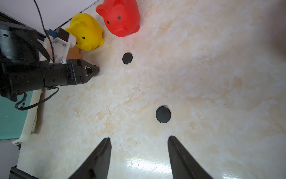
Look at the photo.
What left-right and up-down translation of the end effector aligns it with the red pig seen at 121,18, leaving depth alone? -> left 1.9 in; up 4.6 in
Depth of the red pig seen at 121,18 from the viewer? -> about 10.4 in
